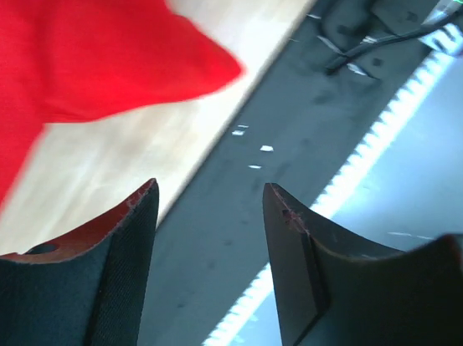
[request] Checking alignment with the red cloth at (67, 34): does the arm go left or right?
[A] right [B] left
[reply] [B]
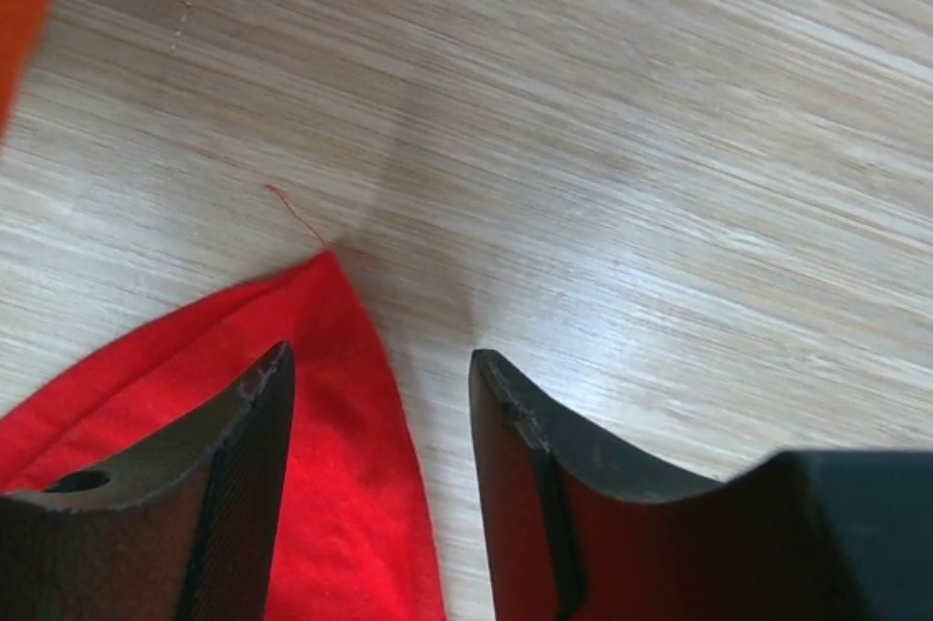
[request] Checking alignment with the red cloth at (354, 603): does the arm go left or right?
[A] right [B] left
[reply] [B]
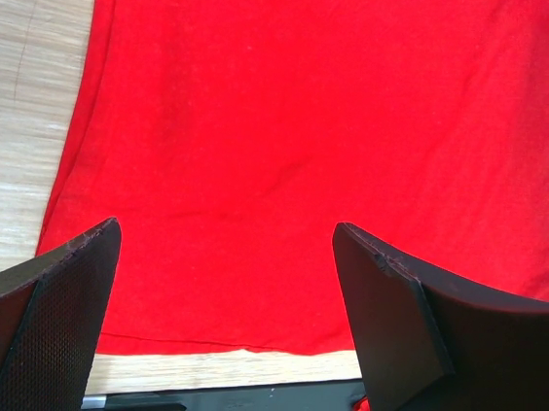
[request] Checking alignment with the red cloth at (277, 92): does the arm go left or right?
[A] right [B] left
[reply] [A]
